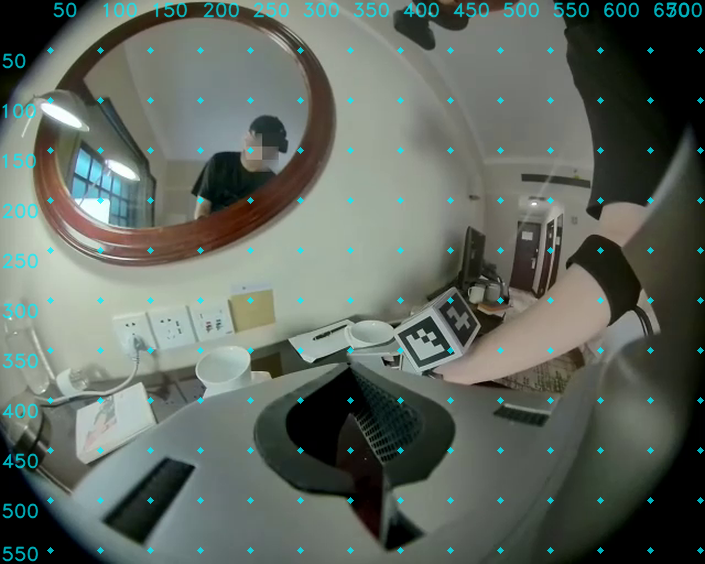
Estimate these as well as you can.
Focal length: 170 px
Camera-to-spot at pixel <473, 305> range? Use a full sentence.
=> The distance from the camera to the spot at pixel <473, 305> is 854 mm.
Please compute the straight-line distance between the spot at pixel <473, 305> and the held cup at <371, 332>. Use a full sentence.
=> Taking depth into account, the spot at pixel <473, 305> and the held cup at <371, 332> are 873 mm apart.
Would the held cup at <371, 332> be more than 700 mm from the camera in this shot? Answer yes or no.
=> No.
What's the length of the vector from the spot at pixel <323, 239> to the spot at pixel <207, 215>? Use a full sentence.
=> The spot at pixel <207, 215> lies at a distance from the spot at pixel <323, 239> of about 294 mm.
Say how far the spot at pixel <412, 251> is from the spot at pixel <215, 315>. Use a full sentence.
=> Taking depth into account, the spot at pixel <412, 251> and the spot at pixel <215, 315> are 831 mm apart.
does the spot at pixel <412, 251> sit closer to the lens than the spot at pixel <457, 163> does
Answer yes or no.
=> Yes.
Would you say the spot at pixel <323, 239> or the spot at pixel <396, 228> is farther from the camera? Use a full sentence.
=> Of the spot at pixel <323, 239> and the spot at pixel <396, 228>, the more remote from the camera is the spot at pixel <396, 228>.
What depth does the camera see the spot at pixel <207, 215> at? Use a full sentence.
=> The distance from the camera to the spot at pixel <207, 215> is 259 mm.
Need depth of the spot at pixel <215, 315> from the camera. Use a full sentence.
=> Looking through the camera, the spot at pixel <215, 315> is about 309 mm away.
